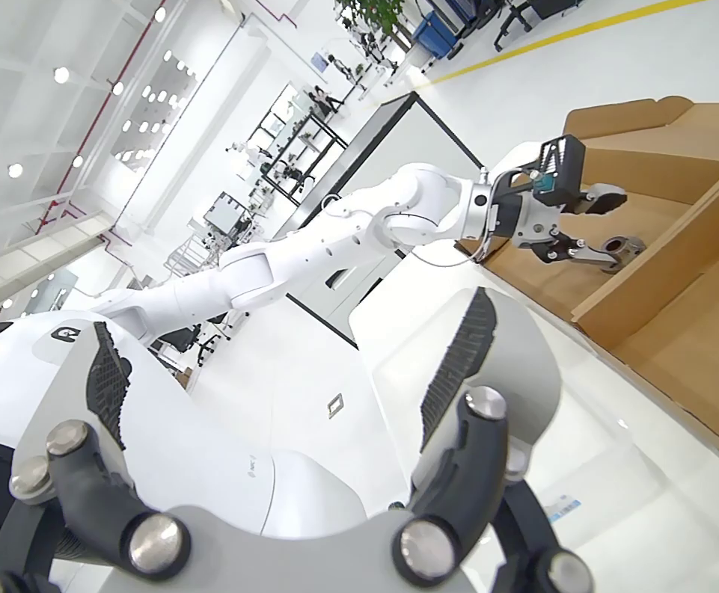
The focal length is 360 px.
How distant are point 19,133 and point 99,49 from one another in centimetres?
156.5

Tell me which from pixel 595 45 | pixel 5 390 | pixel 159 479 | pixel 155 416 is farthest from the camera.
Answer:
pixel 595 45

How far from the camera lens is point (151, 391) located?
16.99 inches

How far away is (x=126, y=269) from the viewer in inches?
214.14

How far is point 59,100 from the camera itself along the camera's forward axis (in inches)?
163.10

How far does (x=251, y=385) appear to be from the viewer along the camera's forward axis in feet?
11.162

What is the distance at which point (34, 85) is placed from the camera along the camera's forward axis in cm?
365.9

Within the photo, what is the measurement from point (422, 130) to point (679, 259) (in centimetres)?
82.0

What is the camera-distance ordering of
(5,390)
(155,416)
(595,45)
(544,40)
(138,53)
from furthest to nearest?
(138,53) > (544,40) > (595,45) > (155,416) > (5,390)

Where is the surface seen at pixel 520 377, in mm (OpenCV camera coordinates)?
(34, 18, 84)

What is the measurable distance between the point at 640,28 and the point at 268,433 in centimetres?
346.3

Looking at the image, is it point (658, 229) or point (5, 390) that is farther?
point (658, 229)

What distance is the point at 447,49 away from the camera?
427.8 centimetres

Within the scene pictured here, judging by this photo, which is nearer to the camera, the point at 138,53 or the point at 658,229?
the point at 658,229

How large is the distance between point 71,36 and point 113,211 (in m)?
2.563

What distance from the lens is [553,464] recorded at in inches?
15.94

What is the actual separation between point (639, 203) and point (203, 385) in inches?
181.00

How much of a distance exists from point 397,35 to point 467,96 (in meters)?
1.597

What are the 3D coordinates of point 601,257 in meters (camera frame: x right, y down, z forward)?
(0.296, -0.047, 0.486)

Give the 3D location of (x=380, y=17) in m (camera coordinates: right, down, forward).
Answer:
(0.226, -3.184, 4.138)

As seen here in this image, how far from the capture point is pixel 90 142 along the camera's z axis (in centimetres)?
509.2

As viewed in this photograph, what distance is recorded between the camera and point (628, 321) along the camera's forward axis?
427 millimetres

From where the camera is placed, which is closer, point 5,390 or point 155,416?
point 5,390
